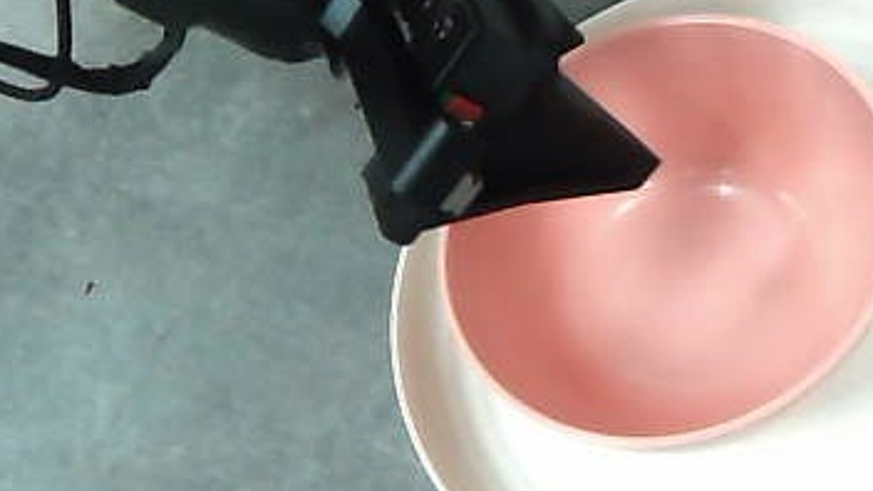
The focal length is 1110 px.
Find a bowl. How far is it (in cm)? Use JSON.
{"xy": [670, 311], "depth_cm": 33.8}
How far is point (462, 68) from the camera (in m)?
0.240
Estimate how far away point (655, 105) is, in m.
0.324
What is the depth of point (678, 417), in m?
0.313
